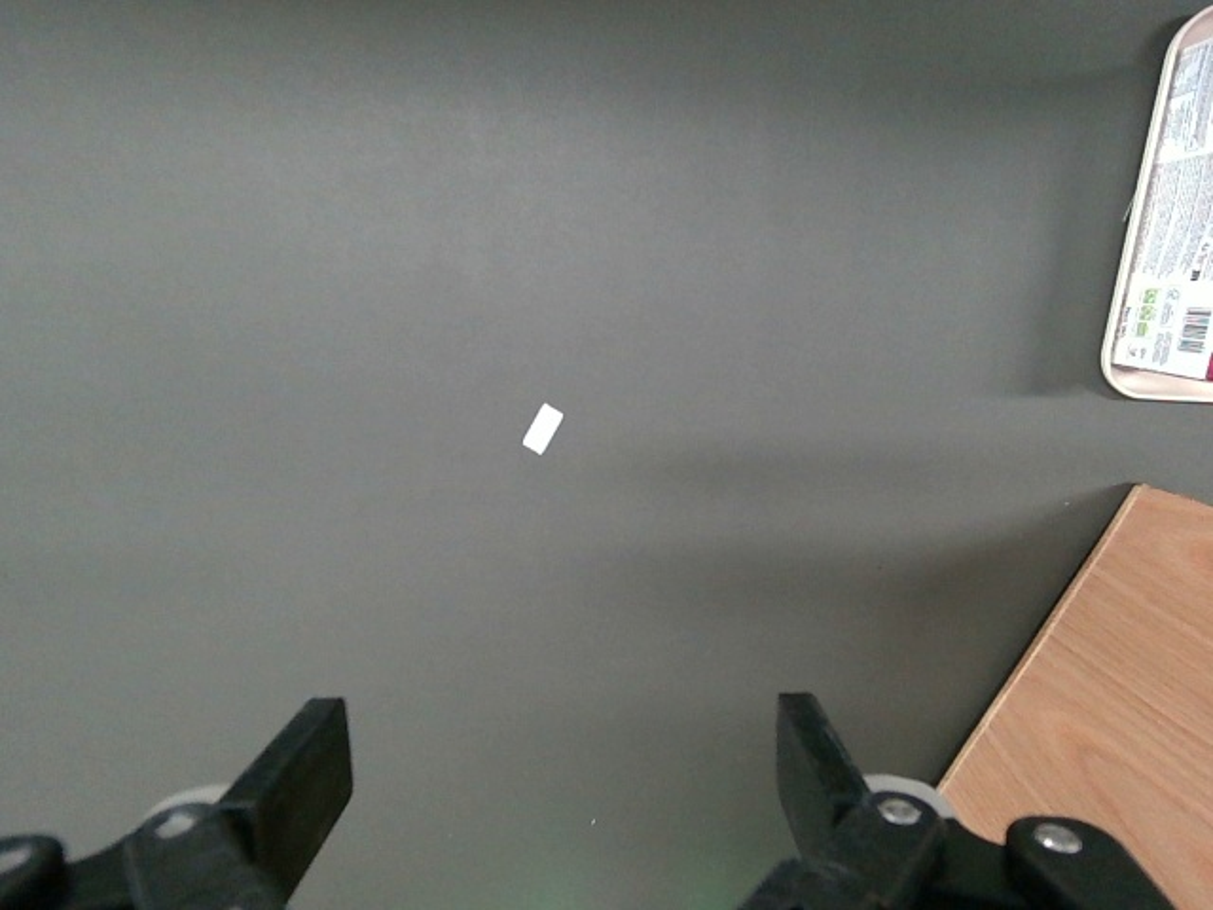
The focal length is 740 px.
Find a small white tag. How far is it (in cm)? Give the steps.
Location: (544, 431)
Edges: (530, 450), (554, 407)
Size in pixels = sqrt((554 - 530)^2 + (450 - 407)^2) = 49 px
Physical size: about 3.8 cm
Depth = focal length * physical size / size in pixels = 740 * 3.8 / 49 = 57.4 cm
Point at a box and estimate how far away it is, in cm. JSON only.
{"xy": [1172, 228], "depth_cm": 47.9}
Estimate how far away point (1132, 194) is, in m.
0.506
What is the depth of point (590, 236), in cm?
52.3
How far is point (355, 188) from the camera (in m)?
0.514
